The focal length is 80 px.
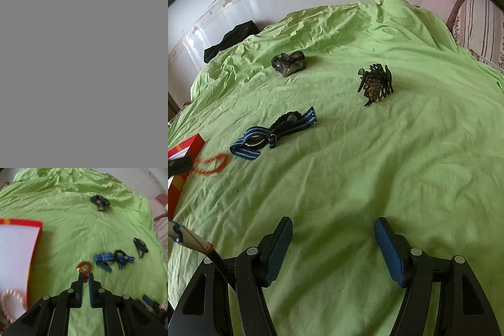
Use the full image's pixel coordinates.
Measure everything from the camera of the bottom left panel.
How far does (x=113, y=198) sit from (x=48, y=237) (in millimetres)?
418

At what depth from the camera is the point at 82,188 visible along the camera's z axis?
326 millimetres

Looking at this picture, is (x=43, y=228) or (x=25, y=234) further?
(x=43, y=228)

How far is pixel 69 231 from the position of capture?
0.208 m

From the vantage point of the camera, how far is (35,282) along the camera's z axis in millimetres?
123

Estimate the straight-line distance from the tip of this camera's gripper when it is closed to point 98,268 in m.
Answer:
0.068

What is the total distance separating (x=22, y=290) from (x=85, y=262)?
15.1 centimetres

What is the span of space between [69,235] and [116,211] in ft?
1.121

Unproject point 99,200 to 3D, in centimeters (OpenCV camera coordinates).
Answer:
(6.8, -23.0, 29.7)

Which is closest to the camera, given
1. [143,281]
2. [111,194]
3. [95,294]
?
[95,294]

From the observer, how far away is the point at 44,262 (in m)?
0.150

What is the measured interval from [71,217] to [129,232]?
27.9 cm

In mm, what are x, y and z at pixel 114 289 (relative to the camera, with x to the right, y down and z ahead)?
(76, 95, 173)

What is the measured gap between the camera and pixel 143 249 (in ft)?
0.870

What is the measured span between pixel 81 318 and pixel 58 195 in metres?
0.457

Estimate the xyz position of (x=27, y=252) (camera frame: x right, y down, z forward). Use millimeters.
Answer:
(-121, 0, 140)

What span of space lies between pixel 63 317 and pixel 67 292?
1.26 inches

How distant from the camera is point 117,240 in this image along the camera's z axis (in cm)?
27.1

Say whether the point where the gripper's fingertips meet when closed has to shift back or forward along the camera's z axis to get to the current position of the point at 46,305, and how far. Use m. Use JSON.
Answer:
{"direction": "back", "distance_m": 0.076}

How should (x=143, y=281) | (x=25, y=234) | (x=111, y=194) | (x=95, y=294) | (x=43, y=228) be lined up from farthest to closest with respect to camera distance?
(x=111, y=194)
(x=143, y=281)
(x=43, y=228)
(x=25, y=234)
(x=95, y=294)

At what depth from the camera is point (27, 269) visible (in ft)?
0.410

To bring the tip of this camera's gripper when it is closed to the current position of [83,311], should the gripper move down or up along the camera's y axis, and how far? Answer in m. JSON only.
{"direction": "down", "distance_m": 0.080}

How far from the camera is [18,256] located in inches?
5.01

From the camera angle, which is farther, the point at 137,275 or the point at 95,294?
the point at 137,275

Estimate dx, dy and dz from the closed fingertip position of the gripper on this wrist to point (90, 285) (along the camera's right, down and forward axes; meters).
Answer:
(0.004, 0.001, -0.041)

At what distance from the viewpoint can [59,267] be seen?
156 mm

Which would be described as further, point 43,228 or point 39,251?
point 43,228
